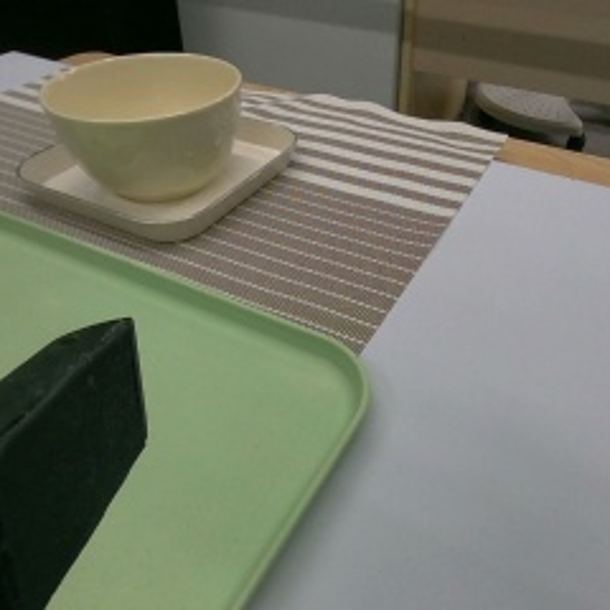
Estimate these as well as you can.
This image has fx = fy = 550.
1. Horizontal position check: is the white dish at (166, 222) right or left of the striped placemat at (316, 252) in the image?
left
2. To reach the bowl at (176, 120), does the striped placemat at (316, 252) need to go left or right, judging by the image?
left
3. From what you can see, is the bowl at (176, 120) too wide to fit between fingers opened to 0.074 meters? Yes or no?
yes
4. Is the bowl at (176, 120) down or up from the striped placemat at (316, 252), going by the image?
up
